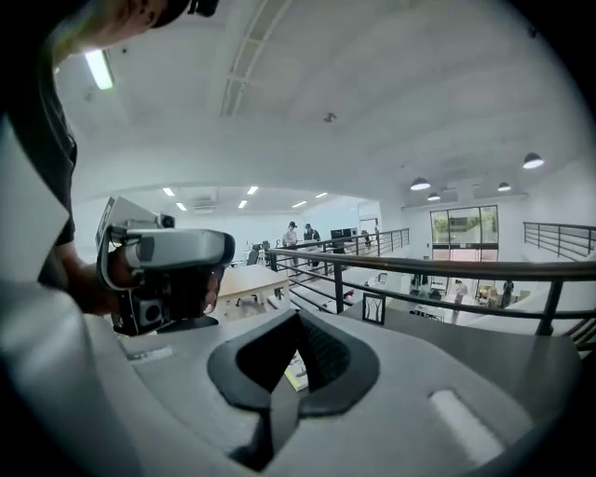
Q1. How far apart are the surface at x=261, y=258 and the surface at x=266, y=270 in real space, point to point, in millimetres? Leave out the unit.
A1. 3867

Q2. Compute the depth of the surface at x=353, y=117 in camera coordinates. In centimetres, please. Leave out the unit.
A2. 224.8

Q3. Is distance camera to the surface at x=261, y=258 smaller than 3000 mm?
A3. No

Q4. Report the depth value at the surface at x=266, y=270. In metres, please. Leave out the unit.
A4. 1.914

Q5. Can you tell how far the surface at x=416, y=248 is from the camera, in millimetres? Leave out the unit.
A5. 5503

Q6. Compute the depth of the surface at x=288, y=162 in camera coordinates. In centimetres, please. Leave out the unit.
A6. 244.0

